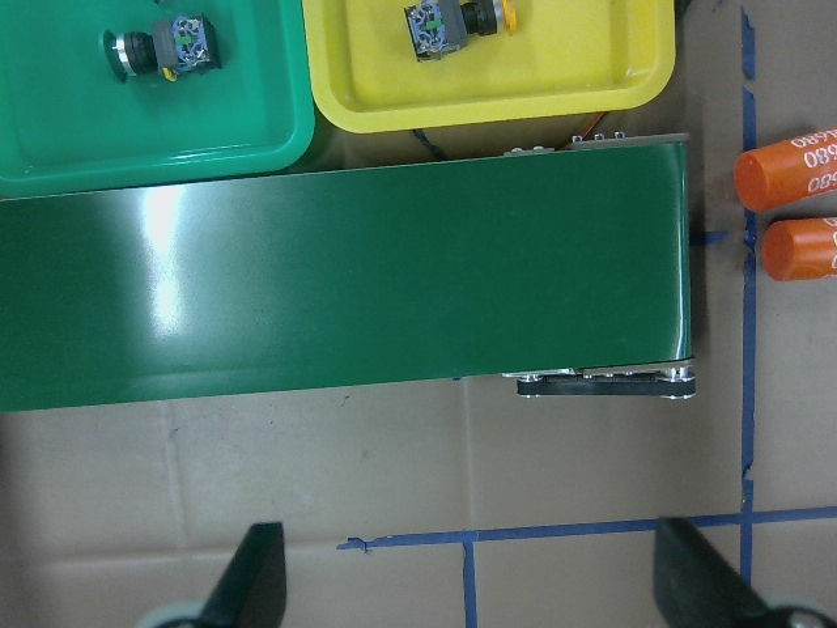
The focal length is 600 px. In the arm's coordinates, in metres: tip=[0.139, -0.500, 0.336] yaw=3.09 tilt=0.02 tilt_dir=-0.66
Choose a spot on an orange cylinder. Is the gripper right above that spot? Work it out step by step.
Orange cylinder: pixel (798, 247)
Where the gripper would land: (447, 367)
Error right in the image ≈ 0.265 m
Error up in the image ≈ 0.079 m
Image right, in the arm's axes = (cos(yaw), sin(yaw)) = (cos(3.09), sin(3.09)) = (-0.999, 0.052)
Image up, in the arm's axes = (-sin(yaw), cos(yaw)) = (-0.052, -0.999)
Move = error right * image right + error up * image up = 0.265 * (-0.999, 0.052) + 0.079 * (-0.052, -0.999) = (-0.269, -0.065) m
New position = tip + move = (0.139, -0.500) + (-0.269, -0.065) = (-0.130, -0.565) m
Distance to move = sqrt((-0.269)^2 + (-0.065)^2) = 0.277 m
Lined up (within 0.02 m)? 0.277 >= 0.02, so no
